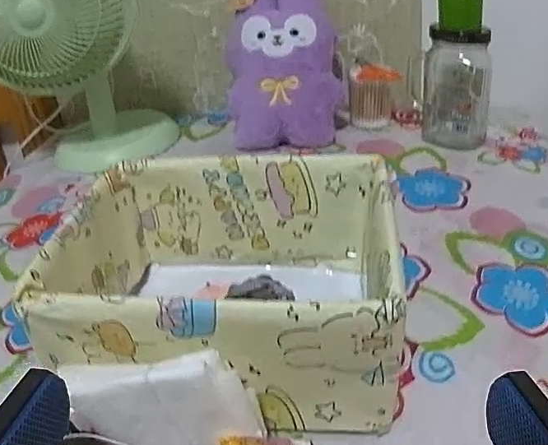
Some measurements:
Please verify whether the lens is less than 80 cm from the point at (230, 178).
Yes.
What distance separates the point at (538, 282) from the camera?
Approximately 36 cm.
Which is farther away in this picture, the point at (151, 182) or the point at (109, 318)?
The point at (151, 182).
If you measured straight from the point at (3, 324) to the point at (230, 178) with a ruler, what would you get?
Approximately 22 cm.
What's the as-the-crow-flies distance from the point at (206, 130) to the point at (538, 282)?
Approximately 47 cm.
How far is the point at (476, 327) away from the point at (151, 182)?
Approximately 25 cm.
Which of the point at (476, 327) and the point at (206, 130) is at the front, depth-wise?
The point at (476, 327).
